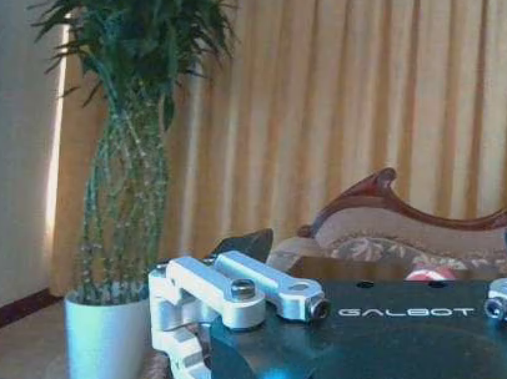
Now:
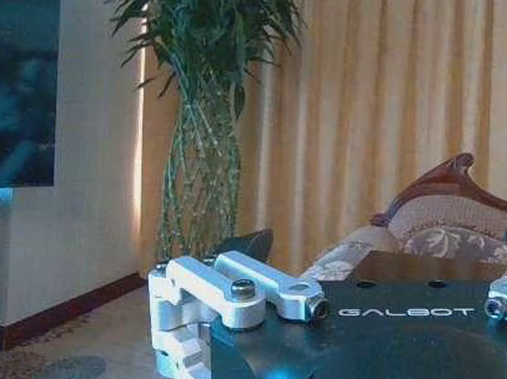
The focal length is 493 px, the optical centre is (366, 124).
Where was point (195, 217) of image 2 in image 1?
[118, 229]
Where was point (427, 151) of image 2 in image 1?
[353, 165]
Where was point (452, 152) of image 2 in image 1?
[377, 167]
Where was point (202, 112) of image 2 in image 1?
[130, 123]
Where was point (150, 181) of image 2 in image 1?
[67, 192]
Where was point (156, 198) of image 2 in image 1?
[73, 210]
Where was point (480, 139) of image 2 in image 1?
[403, 154]
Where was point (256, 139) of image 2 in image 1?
[183, 150]
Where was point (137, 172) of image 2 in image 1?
[53, 183]
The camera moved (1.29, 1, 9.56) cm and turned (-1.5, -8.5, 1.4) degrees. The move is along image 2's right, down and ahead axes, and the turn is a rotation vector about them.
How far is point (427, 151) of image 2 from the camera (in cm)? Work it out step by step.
Match in image 1: (353, 165)
Lens distortion: small
Corrected for the turn = (353, 165) rotated by (1.5, 8.5, -1.4) degrees = (427, 152)
Shift in y = 152 − 151 = 1 px, too small to triangulate
Depth ≈ 242.2 cm
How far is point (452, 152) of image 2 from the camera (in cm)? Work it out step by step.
Match in image 1: (377, 167)
Lens distortion: small
Corrected for the turn = (377, 167) rotated by (1.5, 8.5, -1.4) degrees = (452, 153)
Shift in y = 153 − 152 = 1 px, too small to triangulate
Depth ≈ 237.9 cm
